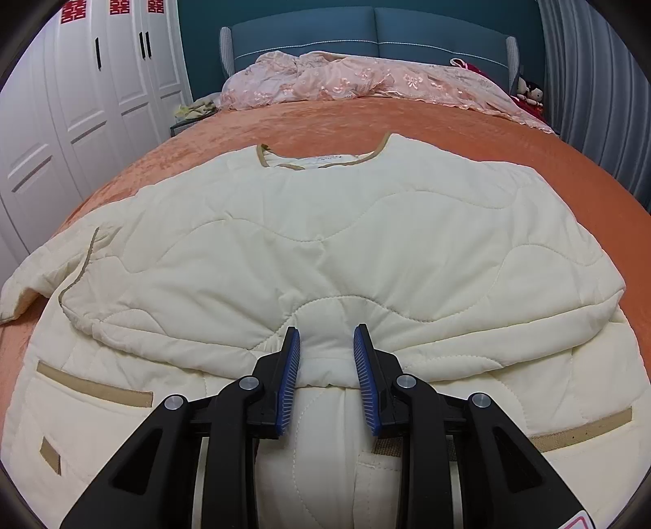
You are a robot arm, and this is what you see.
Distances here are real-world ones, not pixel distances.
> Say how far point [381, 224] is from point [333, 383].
9.6 centimetres
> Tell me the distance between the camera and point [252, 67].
97.0 centimetres
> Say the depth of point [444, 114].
61.8 centimetres
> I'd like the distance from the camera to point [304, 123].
51.3 centimetres
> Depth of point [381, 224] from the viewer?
15.1 centimetres
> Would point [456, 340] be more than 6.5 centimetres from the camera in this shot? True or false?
True
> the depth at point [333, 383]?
10.7 centimetres
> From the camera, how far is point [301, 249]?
14.6 centimetres
